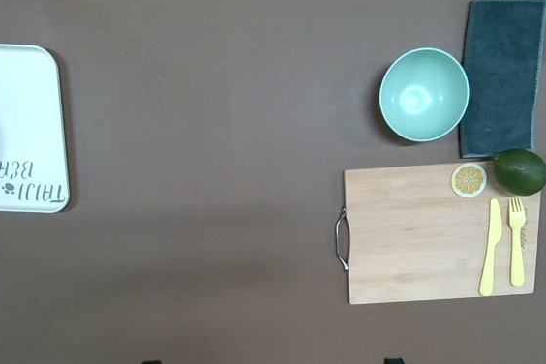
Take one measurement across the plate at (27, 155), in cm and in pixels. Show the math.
True size ~ 26.7 cm
Edges: (28, 45), (28, 211)
Size in the image = 211 - 45 = 166 px
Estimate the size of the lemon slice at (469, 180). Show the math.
True size ~ 5.8 cm
Edges: (451, 180), (486, 180)
Size in the image = 486 - 451 = 35 px
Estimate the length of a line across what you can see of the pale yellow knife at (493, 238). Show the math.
True size ~ 16.6 cm
Edges: (486, 296), (498, 202)
Size in the image = sqrt((498 - 486)**2 + (296 - 202)**2) = 95 px
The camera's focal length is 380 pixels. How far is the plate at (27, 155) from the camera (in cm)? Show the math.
Distance = focal length * true size / size in the image = 380 * 26.7 / 166 = 61.1 cm
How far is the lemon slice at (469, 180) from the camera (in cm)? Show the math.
Distance = focal length * true size / size in the image = 380 * 5.8 / 35 = 63.0 cm
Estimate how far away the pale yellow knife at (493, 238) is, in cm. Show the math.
Distance = focal length * true size / size in the image = 380 * 16.6 / 95 = 66.4 cm
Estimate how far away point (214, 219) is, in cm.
64.5
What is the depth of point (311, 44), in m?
0.588
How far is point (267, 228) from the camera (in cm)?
64.8
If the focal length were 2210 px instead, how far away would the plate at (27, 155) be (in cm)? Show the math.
Distance = focal length * true size / size in the image = 2210 * 26.7 / 166 = 355.5 cm
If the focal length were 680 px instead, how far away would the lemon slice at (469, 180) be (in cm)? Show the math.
Distance = focal length * true size / size in the image = 680 * 5.8 / 35 = 112.7 cm
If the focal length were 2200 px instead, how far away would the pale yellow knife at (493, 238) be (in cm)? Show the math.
Distance = focal length * true size / size in the image = 2200 * 16.6 / 95 = 384.4 cm
